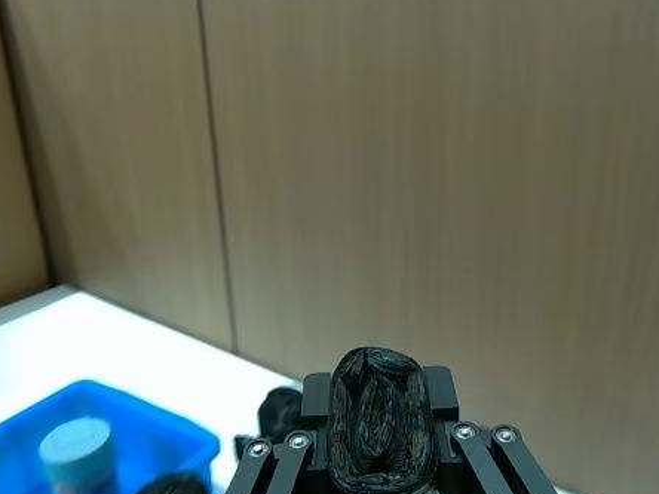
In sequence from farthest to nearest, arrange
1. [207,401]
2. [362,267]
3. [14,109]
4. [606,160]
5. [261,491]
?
[14,109], [207,401], [362,267], [606,160], [261,491]

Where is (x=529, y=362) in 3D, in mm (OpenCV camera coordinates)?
(163, 94, 475)

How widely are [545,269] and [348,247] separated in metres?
0.190

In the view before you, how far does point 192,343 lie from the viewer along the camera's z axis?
0.754 metres

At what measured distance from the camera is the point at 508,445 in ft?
0.449

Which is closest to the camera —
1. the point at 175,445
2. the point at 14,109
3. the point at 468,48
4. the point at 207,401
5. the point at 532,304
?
the point at 468,48

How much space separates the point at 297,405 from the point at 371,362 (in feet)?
0.562

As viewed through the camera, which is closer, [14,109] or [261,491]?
[261,491]

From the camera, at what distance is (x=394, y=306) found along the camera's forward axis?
547 mm

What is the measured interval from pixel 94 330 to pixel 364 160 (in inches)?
18.83

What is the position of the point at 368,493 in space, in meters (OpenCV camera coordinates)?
(0.009, 0.054, 0.131)

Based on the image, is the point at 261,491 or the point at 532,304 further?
the point at 532,304

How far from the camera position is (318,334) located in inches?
24.56

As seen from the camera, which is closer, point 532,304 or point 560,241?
point 560,241

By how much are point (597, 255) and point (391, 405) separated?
0.322 m

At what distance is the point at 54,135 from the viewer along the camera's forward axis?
0.824 m

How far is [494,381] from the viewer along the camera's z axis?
0.503 m

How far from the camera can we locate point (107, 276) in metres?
0.854

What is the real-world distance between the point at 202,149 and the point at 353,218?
8.17 inches

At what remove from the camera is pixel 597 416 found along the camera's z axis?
17.82 inches

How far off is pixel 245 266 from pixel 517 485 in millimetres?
550

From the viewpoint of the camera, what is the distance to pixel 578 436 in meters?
0.469

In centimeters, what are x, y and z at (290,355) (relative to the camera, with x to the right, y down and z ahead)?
(-4.3, 11.9, 66.2)
